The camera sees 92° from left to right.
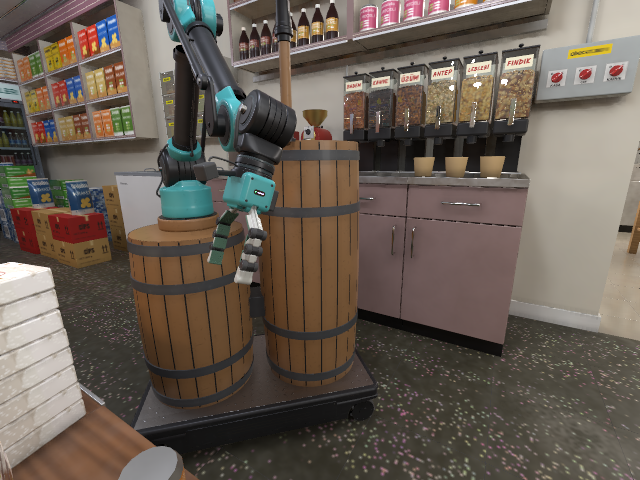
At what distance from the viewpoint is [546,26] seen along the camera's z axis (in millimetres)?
1555

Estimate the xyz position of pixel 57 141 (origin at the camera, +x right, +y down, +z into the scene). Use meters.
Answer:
(-3.531, -1.325, 4.121)

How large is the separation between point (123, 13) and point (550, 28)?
11.620ft

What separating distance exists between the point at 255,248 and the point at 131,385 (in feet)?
4.42

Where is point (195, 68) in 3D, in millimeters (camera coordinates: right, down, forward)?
(-210, -289, 517)

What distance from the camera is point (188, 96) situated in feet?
2.75

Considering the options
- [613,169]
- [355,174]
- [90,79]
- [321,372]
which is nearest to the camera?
[355,174]

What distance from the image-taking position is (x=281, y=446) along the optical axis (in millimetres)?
1063

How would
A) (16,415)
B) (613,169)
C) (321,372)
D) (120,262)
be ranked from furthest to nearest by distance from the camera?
(120,262) → (613,169) → (321,372) → (16,415)

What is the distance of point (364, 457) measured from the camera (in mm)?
1021

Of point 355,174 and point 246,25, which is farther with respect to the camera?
point 246,25

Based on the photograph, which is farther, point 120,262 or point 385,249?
point 120,262

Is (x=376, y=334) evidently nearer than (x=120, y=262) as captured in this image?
Yes

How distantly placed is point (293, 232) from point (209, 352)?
47.1 cm

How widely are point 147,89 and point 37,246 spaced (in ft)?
6.86

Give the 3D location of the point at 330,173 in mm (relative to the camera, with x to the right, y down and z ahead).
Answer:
(32, -204, 941)

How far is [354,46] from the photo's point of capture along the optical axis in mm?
1982

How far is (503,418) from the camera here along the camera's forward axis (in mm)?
1169

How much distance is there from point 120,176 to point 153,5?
174.1cm

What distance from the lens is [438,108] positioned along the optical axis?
5.358 feet

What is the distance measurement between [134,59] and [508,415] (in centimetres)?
406.7

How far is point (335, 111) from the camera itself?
2268 millimetres

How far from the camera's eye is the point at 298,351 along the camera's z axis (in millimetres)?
1080
